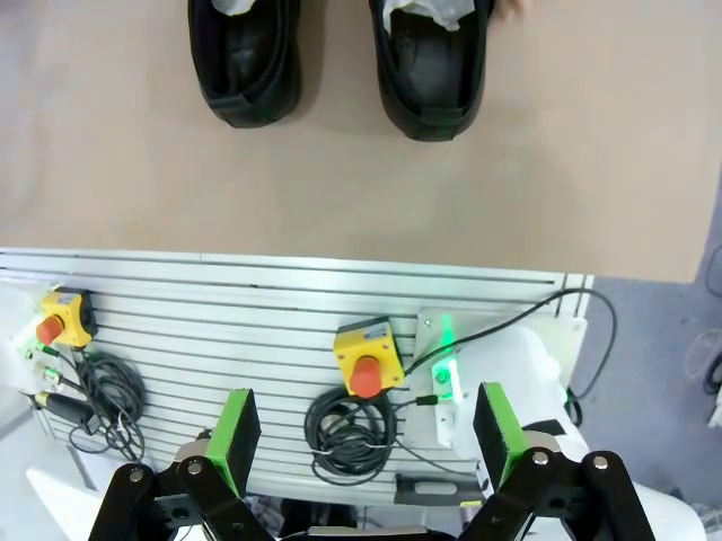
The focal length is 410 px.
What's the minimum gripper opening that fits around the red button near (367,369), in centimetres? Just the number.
3.4
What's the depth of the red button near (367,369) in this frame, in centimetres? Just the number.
47.5
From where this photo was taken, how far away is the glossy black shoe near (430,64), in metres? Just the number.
0.231
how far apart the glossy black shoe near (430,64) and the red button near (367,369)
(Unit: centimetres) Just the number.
34.5
